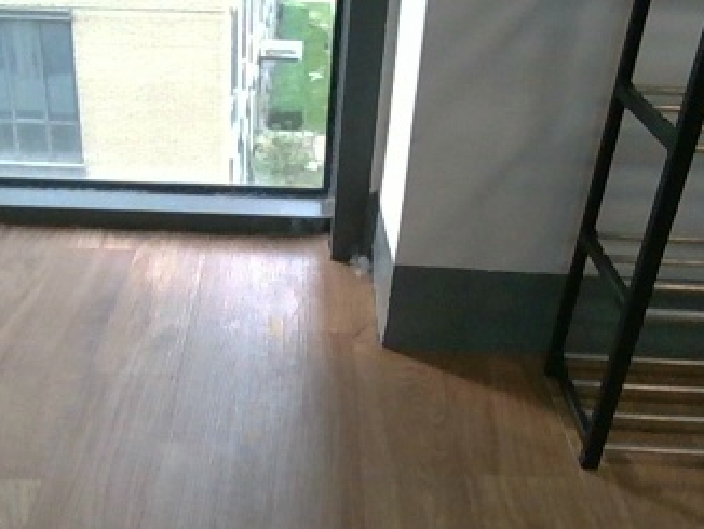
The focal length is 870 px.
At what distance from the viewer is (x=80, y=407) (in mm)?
934

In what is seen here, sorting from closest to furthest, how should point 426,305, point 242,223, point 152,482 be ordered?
point 152,482, point 426,305, point 242,223

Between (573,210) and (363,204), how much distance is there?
361mm

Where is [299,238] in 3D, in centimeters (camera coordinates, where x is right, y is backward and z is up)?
(-8.4, -135.3, 3.9)

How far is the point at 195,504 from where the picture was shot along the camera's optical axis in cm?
80.4

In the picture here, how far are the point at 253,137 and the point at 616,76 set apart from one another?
2.357ft

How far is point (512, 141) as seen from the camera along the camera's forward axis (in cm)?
99.3

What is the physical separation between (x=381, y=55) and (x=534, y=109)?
29.5cm

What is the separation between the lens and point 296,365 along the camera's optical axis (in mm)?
1037

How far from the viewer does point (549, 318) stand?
108.4cm

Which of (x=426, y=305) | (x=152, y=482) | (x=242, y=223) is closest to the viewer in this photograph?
(x=152, y=482)

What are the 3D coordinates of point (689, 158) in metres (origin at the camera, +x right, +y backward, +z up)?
(0.267, -0.726, 0.082)

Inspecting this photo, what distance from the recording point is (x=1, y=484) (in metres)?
0.805

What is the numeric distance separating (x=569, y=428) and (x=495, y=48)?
1.352ft

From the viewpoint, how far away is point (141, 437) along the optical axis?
0.889 meters

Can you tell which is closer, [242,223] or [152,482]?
[152,482]

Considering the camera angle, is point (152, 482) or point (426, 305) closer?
point (152, 482)

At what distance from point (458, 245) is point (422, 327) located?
4.57 inches

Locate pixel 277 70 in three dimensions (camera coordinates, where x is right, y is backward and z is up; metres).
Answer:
(-0.123, -1.435, 0.313)

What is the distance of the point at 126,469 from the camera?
2.753ft

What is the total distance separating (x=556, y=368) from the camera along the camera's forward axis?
1.047 meters

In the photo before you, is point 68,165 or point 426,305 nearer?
point 426,305

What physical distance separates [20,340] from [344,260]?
0.488 m
